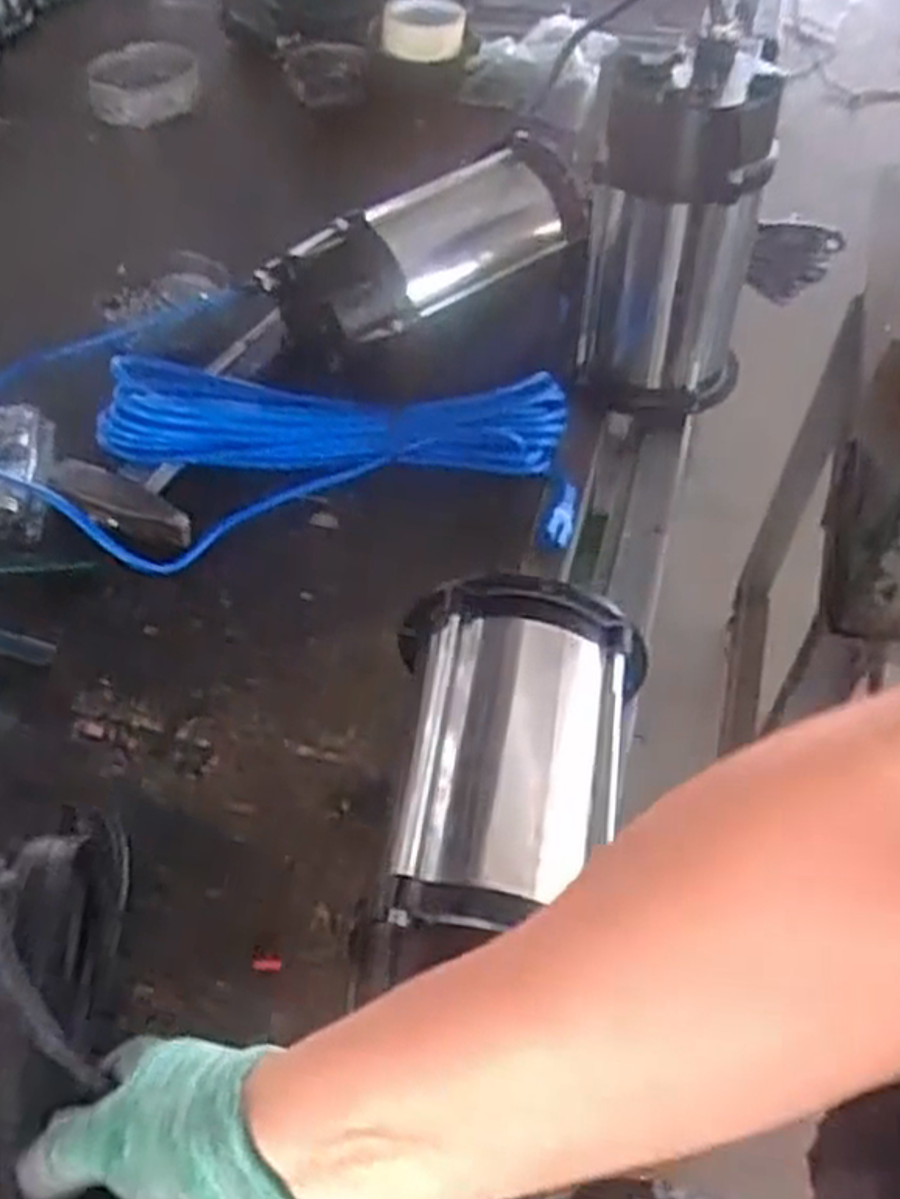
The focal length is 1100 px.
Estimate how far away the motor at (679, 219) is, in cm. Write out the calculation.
Edges: (708, 30), (669, 413)
Actual size ~ 29.3 cm
Apparent size = sqrt((708 - 669)**2 + (413 - 30)**2) = 385 px
Distance from the camera = focal length * actual size / apparent size = 1100 * 29.3 / 385 = 83.7 cm
